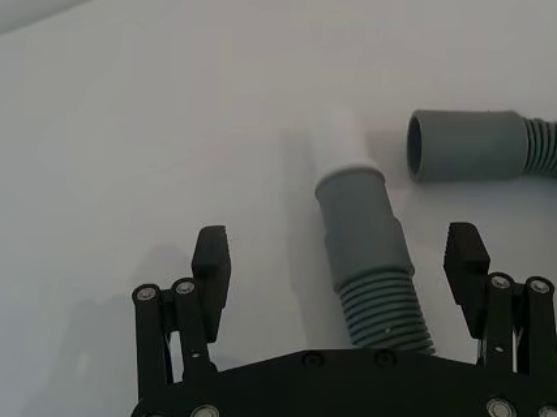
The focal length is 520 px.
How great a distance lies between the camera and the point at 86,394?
0.197 m

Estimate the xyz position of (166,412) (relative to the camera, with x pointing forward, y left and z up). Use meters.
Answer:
(0.110, 0.023, -0.042)

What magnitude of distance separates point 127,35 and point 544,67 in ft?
0.718

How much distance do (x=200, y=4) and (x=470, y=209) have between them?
176mm

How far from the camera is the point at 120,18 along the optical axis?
0.277 metres

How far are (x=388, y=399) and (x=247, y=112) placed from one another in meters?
0.164

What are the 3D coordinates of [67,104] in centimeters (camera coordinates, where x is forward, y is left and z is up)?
(25.5, 10.2, 5.1)

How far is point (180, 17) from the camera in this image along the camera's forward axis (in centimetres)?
27.2

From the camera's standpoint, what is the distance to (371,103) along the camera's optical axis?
0.236 m

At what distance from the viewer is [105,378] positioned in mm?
200

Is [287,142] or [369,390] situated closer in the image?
[369,390]

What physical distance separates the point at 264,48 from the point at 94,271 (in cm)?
13.1

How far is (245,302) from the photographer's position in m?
0.202

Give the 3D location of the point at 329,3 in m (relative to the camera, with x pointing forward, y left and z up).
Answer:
(0.263, -0.027, 0.108)

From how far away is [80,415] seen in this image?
194 millimetres

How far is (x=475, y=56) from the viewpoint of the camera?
9.91 inches

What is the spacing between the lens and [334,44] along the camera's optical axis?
0.823 feet

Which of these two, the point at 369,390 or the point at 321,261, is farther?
the point at 321,261

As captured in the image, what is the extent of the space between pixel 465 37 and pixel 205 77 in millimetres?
136

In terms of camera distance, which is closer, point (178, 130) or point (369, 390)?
point (369, 390)
